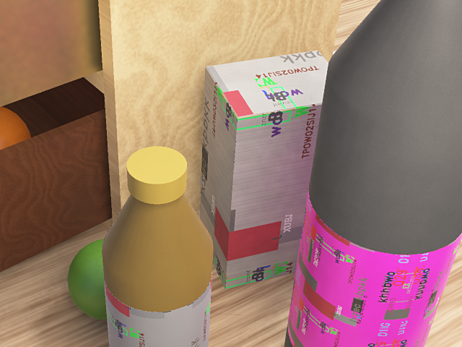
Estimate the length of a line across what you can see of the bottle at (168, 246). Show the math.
Physical size ≈ 5.9 cm
Opposite edges: (102, 246), (212, 246)
Size in pixels = 212 - 102 = 110 px
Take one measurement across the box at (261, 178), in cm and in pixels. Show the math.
Physical size ≈ 16.8 cm
Opposite edges: (258, 280), (266, 58)
Size in pixels = √((266 - 258)² + (280 - 58)²) = 222 px
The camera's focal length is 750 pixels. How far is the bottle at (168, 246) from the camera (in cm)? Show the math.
Distance = focal length × physical size / size in pixels = 750 × 5.9 / 110 = 40.2 cm
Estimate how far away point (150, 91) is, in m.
0.52
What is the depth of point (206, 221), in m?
0.58
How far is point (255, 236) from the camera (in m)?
0.54
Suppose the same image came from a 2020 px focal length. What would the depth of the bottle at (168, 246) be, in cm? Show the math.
Distance = focal length × physical size / size in pixels = 2020 × 5.9 / 110 = 108.3 cm
